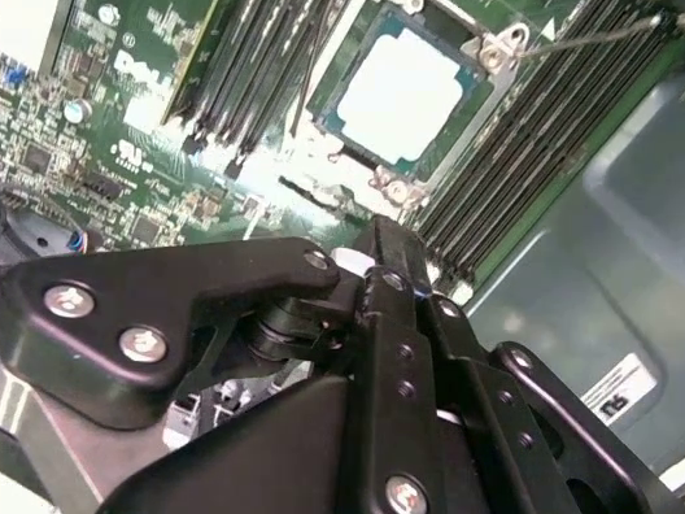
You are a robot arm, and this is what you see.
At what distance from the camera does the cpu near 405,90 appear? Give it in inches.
About 8.7 inches.
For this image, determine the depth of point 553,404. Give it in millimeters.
About 106 millimeters.
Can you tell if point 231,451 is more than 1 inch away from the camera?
Yes.
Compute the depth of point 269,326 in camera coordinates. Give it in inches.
About 4.2 inches.
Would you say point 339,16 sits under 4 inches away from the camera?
No.
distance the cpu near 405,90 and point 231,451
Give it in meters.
About 0.188 meters.
